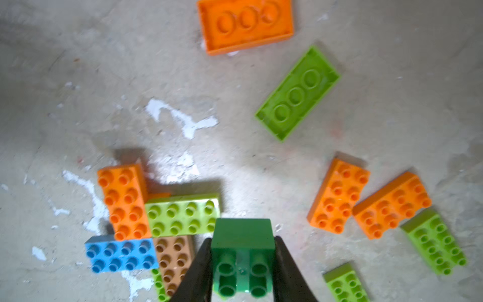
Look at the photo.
Work out how far the dark green brick at (241,251) is from the camera's viewpoint. Use m. Number only.
0.082
